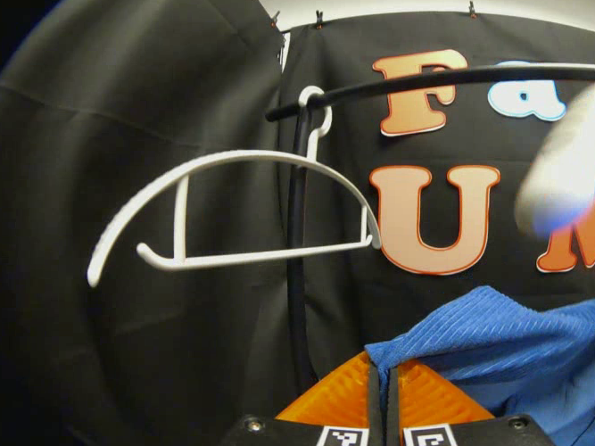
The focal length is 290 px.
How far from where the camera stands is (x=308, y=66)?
0.820m

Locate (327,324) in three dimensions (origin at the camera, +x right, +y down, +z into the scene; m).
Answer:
(0.071, 0.325, 0.763)

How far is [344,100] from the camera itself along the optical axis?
0.244 metres

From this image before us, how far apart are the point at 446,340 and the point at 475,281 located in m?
0.594

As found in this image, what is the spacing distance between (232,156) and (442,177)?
58.5 centimetres

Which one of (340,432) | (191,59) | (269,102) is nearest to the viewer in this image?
(340,432)

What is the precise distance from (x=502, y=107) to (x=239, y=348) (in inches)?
37.05

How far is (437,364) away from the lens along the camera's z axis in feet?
0.372

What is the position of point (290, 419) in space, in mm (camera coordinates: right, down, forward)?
(-10, 77, 79)

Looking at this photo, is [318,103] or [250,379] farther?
[250,379]

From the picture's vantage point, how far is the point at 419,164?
0.645 metres

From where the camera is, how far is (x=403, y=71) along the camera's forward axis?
0.671m

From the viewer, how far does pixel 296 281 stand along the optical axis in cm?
26.0

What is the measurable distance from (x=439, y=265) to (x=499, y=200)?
23.7cm

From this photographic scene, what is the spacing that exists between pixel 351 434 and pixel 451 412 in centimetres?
3.9

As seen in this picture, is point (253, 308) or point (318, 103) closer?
point (318, 103)

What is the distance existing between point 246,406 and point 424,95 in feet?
3.329

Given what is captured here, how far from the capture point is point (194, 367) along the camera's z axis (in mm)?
482

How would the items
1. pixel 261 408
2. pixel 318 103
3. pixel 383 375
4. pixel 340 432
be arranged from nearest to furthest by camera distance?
pixel 340 432 < pixel 383 375 < pixel 318 103 < pixel 261 408

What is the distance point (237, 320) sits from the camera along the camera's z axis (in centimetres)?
61.4

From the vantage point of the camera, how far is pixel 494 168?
0.548m

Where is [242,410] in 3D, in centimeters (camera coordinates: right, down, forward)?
(-18.2, 50.8, 55.3)

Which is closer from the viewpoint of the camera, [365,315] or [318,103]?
[318,103]
